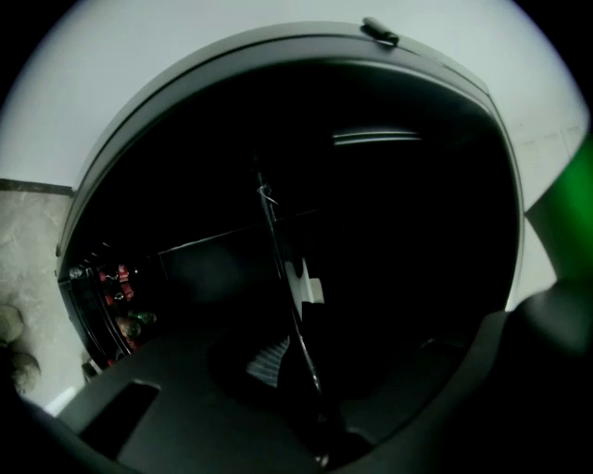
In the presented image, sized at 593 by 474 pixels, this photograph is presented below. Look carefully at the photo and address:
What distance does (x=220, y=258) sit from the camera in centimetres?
33.5

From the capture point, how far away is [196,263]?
1.119 feet

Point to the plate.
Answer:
(303, 282)

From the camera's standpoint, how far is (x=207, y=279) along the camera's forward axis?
1.124 feet
